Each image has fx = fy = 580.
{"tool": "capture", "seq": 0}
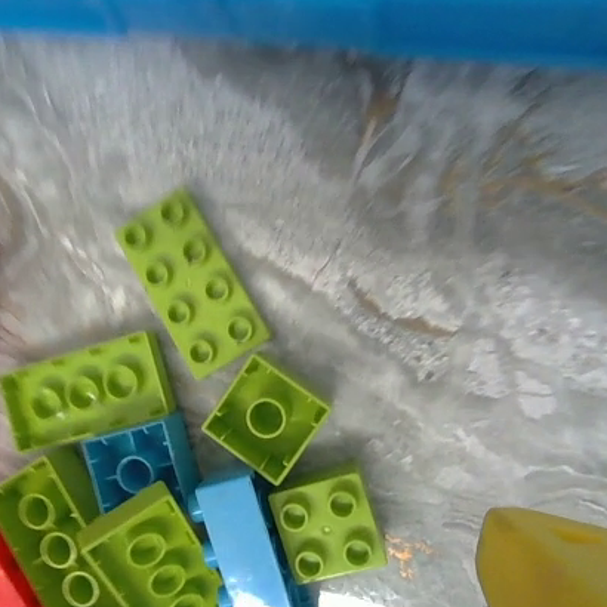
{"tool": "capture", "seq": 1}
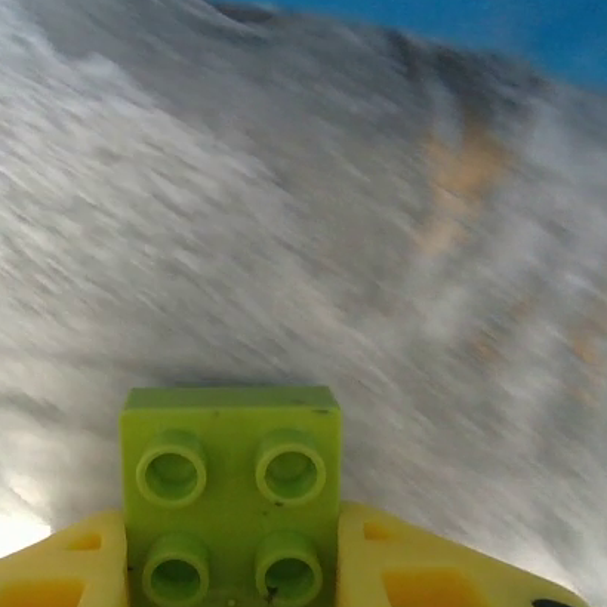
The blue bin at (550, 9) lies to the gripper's right.
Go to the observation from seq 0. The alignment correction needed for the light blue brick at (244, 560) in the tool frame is 6 millimeters right and 74 millimeters down.
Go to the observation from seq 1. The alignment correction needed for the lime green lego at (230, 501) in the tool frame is 0 millimeters left and 15 millimeters up.
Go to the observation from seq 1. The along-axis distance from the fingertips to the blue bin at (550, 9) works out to 28 millimeters.
